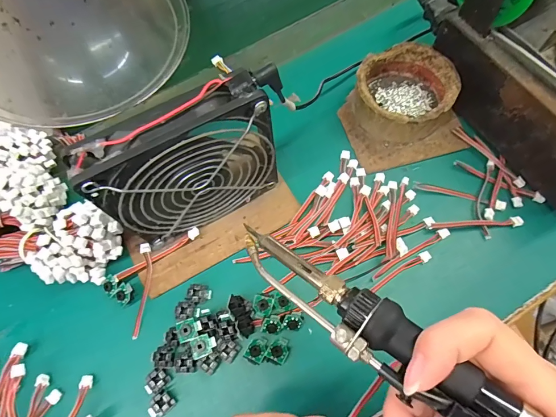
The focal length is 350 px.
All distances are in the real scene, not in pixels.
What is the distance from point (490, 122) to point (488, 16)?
0.08 metres

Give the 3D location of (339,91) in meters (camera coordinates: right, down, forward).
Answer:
(0.061, -0.115, 0.341)

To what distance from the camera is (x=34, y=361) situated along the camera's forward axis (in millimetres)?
267

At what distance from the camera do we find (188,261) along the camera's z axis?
28.9cm

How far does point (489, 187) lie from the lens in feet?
0.97

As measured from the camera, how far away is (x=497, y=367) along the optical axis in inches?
5.20

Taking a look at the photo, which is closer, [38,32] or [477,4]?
[477,4]

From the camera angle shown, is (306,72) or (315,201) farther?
(306,72)

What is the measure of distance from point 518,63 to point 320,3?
0.747 feet

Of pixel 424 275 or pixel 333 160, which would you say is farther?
pixel 333 160

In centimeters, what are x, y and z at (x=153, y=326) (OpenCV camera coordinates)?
(-9.7, 9.2, 27.2)

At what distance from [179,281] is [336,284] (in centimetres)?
16.3

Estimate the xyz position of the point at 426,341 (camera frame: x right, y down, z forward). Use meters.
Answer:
(0.057, 0.051, 0.133)

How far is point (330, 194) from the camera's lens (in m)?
0.30

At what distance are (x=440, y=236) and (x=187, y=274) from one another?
0.21 m

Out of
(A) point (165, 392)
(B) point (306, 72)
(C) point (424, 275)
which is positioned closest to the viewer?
(A) point (165, 392)

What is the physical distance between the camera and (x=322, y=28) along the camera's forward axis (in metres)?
0.38

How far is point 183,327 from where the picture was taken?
254 mm

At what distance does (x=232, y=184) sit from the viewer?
0.864ft

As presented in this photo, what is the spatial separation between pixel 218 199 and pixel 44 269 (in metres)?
0.14

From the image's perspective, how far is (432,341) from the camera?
0.432 feet

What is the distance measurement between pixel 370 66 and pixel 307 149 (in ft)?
0.30

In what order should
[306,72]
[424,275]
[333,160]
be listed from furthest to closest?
[306,72] → [333,160] → [424,275]
